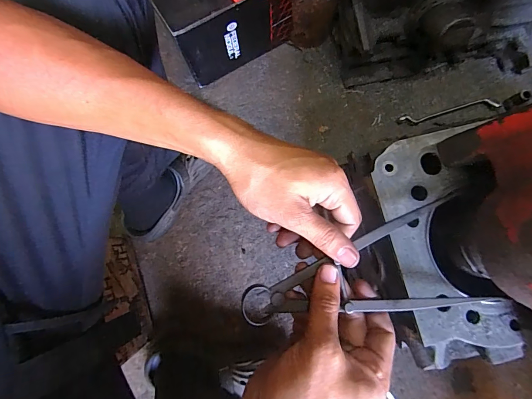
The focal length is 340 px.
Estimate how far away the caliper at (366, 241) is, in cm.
27.5
